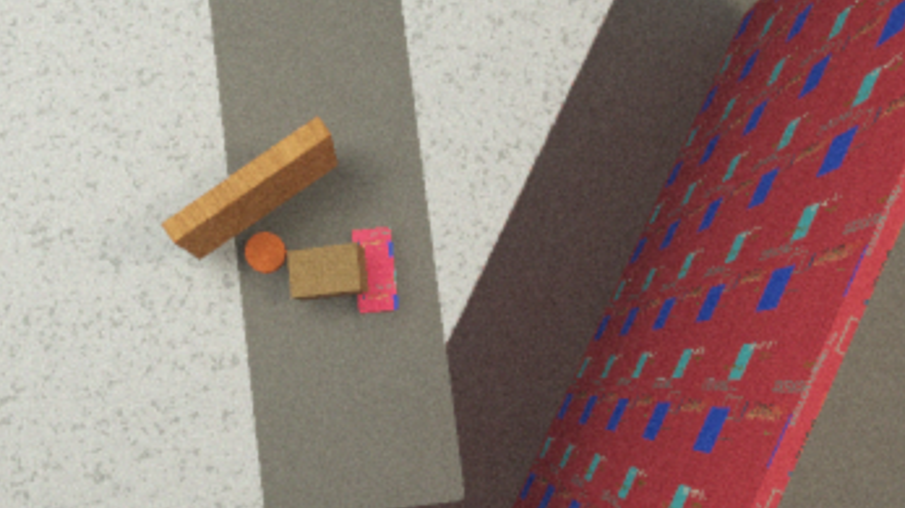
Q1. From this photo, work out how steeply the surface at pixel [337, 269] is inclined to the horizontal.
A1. 13°.

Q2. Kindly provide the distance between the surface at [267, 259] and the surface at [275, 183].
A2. 99 mm.

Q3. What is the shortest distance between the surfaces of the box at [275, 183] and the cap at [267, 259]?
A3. 15 mm.

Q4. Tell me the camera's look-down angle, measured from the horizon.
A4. 80°.

